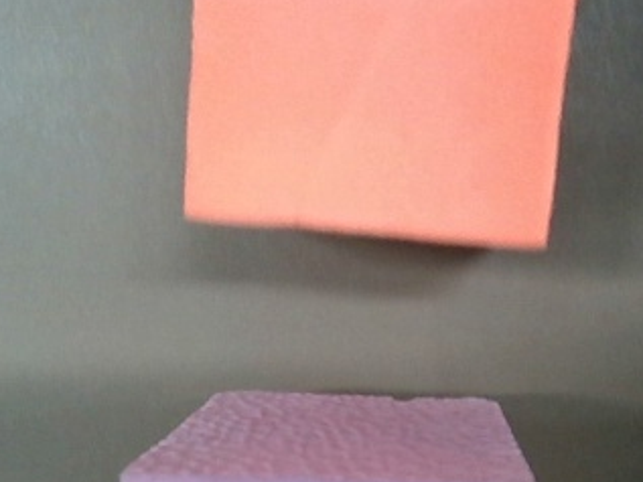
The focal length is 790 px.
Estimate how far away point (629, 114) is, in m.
0.180
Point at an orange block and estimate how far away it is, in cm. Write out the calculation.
Location: (382, 23)
Edges: (193, 31), (567, 58)
Size in pixels = √((567 − 193)² + (58 − 31)²) = 375 px
True size ≈ 6.1 cm
Depth = focal length × true size ÷ size in pixels = 790 × 6.1 ÷ 375 = 12.9 cm
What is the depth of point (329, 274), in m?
0.186
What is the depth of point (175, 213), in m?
0.185
